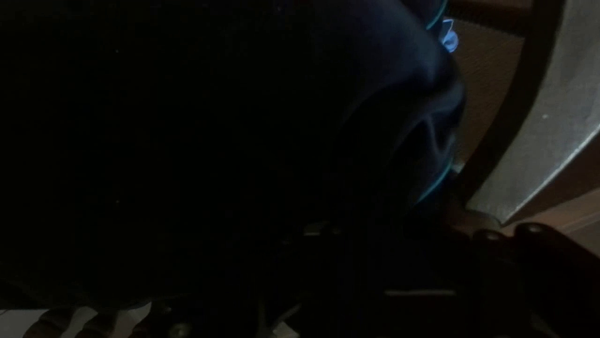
1. distance camera the spot at pixel (x=536, y=211)
[A] 78.9cm
[B] 49.3cm
[A]
2. What's the distance to the spot at pixel (x=493, y=47) from the camera position?
[A] 249.0cm
[B] 38.0cm
[C] 133.0cm
[D] 71.1cm
[D]
3. need distance the spot at pixel (x=536, y=211) to the spot at pixel (x=493, y=47)
[A] 38.4cm
[B] 26.7cm
[C] 55.1cm
[A]
